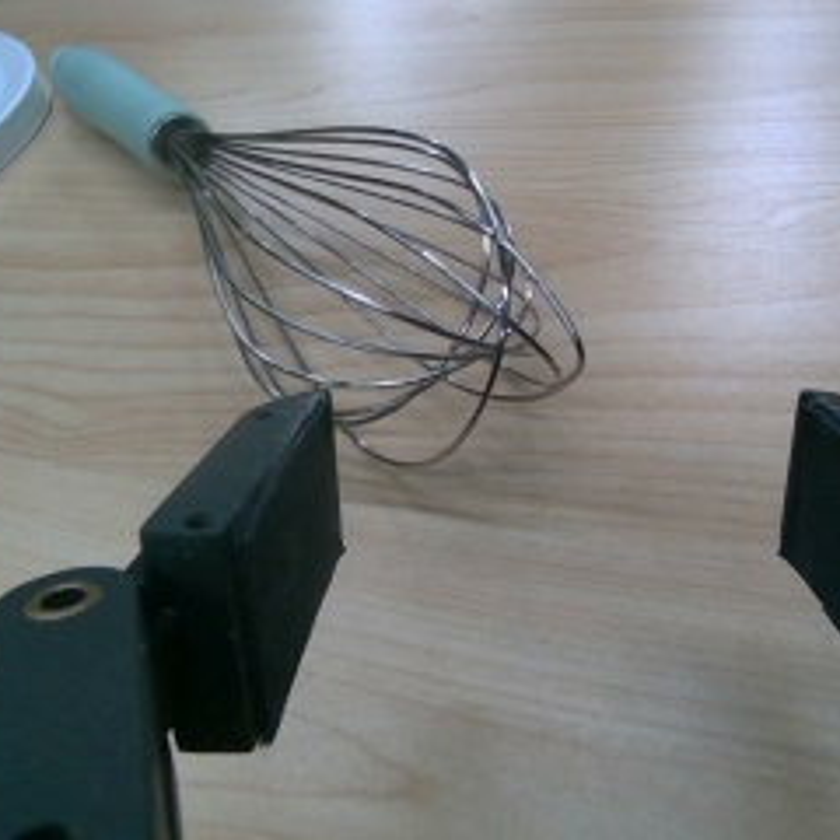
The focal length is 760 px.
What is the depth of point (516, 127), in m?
0.249
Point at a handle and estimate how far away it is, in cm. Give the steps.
Location: (106, 92)
Edge pixels: (102, 132), (144, 77)
Apparent size = sqrt((144 - 102)^2 + (132 - 77)^2) = 69 px
Actual size: about 2.3 cm
Depth = focal length * actual size / apparent size = 760 * 2.3 / 69 = 25.3 cm
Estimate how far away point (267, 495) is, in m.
0.075
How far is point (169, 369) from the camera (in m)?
0.186
